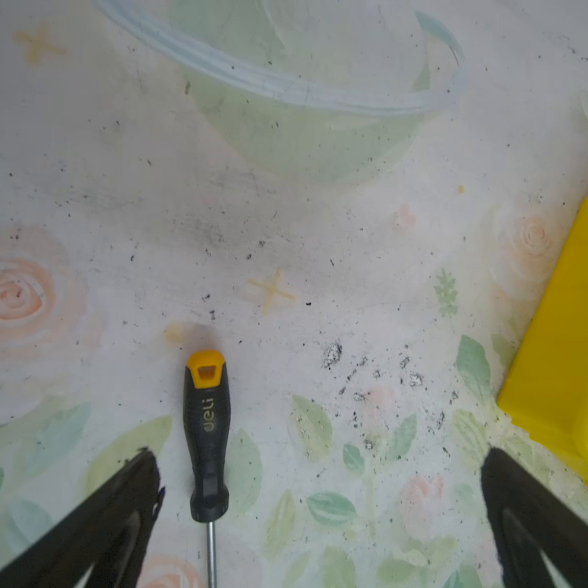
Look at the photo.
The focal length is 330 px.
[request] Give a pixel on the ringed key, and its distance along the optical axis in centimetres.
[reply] not in the image
